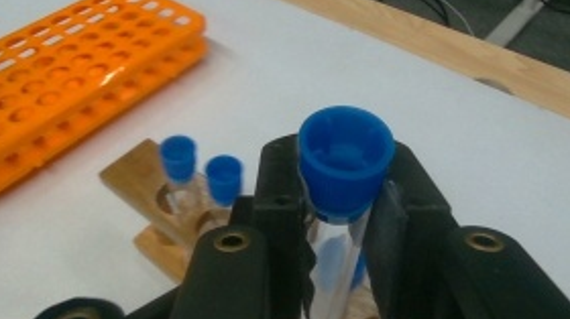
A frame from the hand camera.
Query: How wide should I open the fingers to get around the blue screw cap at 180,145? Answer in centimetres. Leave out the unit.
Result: 1.4
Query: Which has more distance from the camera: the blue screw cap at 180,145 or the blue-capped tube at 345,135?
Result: blue screw cap
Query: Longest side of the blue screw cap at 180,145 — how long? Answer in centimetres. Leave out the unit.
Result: 2.0
